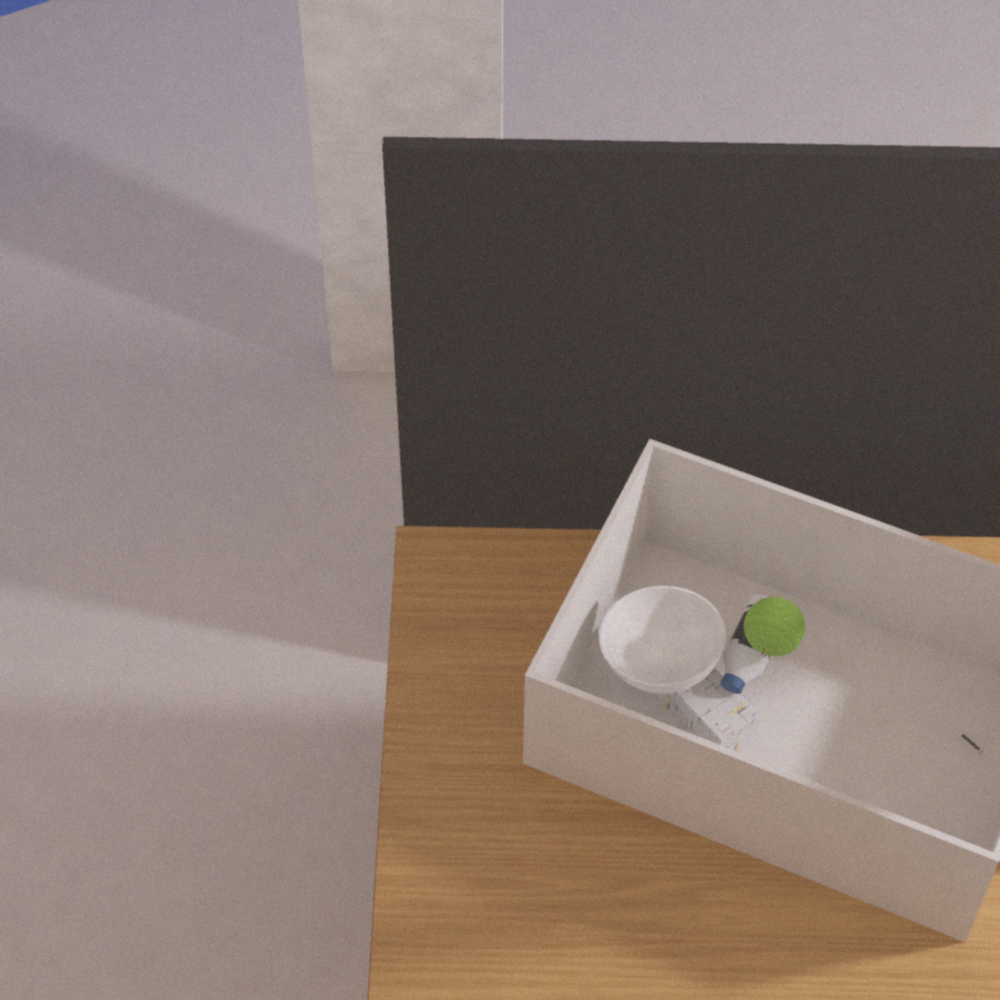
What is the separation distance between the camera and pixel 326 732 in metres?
3.736

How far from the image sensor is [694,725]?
2842 millimetres

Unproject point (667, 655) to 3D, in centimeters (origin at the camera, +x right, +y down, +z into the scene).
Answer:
(21.8, 20.3, 286.1)

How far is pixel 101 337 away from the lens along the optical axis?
4.249m

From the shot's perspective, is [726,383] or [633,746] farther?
[726,383]

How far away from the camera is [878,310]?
3022 millimetres

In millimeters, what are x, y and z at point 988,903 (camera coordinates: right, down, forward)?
(610, 504, 2740)

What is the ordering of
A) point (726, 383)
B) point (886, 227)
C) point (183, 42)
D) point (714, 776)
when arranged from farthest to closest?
point (183, 42) → point (726, 383) → point (886, 227) → point (714, 776)

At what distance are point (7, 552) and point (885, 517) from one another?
5.193ft

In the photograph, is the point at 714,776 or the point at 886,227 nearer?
the point at 714,776

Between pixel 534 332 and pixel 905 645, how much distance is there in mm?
669

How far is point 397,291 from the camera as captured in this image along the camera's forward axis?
118.57 inches

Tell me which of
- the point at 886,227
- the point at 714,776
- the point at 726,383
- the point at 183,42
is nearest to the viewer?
the point at 714,776

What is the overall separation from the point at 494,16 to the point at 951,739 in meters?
1.370

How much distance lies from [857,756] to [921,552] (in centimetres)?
28.2

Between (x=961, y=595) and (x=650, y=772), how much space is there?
47.8 cm

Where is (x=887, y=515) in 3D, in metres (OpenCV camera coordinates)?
(0.603, 0.024, 3.413)

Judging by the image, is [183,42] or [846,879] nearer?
[846,879]

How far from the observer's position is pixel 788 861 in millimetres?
2748

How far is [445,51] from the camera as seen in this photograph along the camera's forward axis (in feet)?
11.585

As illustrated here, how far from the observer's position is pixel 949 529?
343.9 centimetres

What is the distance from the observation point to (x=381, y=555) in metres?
3.950

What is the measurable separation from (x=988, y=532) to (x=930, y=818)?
29.99 inches
